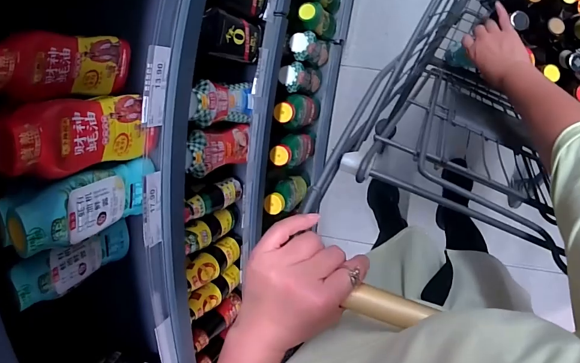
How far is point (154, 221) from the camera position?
0.487 metres

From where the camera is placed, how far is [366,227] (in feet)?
4.069

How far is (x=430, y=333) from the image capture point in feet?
0.682

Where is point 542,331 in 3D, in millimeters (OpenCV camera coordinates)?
(151, 93, 172)

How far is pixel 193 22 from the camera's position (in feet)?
1.449

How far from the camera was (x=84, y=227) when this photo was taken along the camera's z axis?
37.3 centimetres

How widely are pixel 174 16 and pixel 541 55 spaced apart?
23.45 inches

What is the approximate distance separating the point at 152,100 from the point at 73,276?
9.90 inches

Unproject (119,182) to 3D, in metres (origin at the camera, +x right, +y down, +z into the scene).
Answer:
(-0.212, -0.002, 0.418)

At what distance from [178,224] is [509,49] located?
0.512 metres

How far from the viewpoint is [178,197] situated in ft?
1.630

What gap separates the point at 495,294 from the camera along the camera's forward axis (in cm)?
42.6

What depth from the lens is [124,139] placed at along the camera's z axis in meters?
0.413

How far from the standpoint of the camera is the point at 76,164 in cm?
34.6

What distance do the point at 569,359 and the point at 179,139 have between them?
47.7 cm

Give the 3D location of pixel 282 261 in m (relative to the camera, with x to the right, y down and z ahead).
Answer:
(-0.007, 0.061, 0.283)
